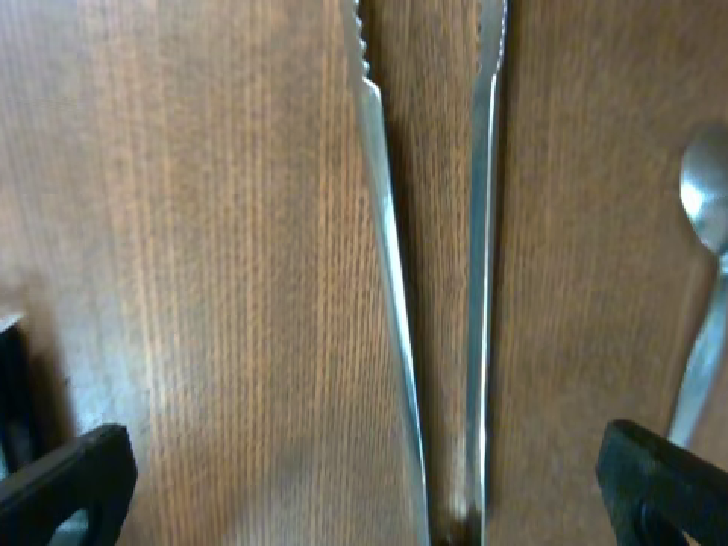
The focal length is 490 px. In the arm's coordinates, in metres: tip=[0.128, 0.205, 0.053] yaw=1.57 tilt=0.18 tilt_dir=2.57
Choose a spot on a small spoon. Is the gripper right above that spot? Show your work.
Small spoon: pixel (724, 188)
Where the gripper would land: (347, 313)
Offset right in the picture ~ 0.124 m
Offset up in the picture ~ 0.040 m
Picture right, in the arm's axes = (cos(yaw), sin(yaw)) = (cos(1.57), sin(1.57)) = (0.001, 1.000)
Picture up, in the arm's axes = (-sin(yaw), cos(yaw)) = (-1.000, 0.001)
Move = offset right * picture right + offset up * picture up = 0.124 * (0.001, 1.000) + 0.040 * (-1.000, 0.001) = (-0.040, 0.124) m
Goal = tip + move = (0.128, 0.205) + (-0.040, 0.124) = (0.088, 0.329) m
Length of the move = sqrt((-0.040)**2 + 0.124**2) = 0.130 m
Lined up (within 0.02 m)? 0.130 >= 0.02, so no
